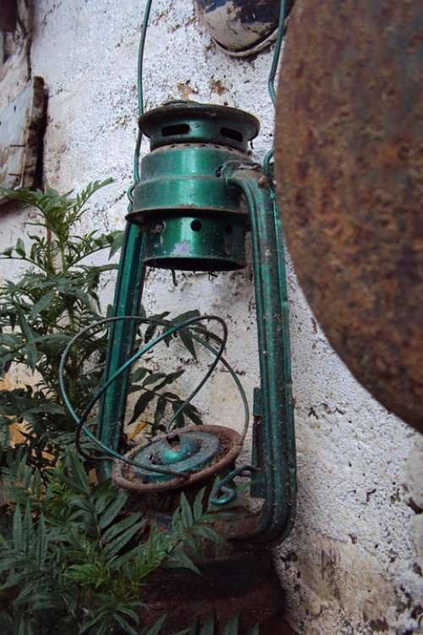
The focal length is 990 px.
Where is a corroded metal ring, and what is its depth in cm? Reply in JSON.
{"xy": [195, 477], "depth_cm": 58.1}
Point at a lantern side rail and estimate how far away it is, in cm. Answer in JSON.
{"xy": [271, 354], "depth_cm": 57.2}
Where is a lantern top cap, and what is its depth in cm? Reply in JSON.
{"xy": [199, 124], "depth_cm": 61.8}
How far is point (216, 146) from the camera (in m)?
0.62
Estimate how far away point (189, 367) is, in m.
0.76
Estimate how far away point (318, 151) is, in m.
0.35
